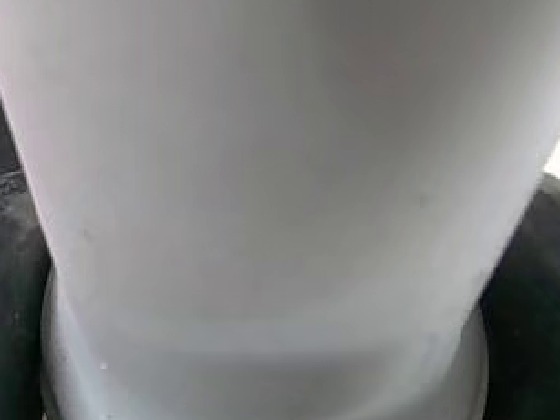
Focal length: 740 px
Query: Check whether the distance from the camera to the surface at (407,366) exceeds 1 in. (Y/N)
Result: Y
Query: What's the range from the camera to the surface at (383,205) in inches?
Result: 2.1 in
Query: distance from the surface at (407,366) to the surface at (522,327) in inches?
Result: 0.5 in
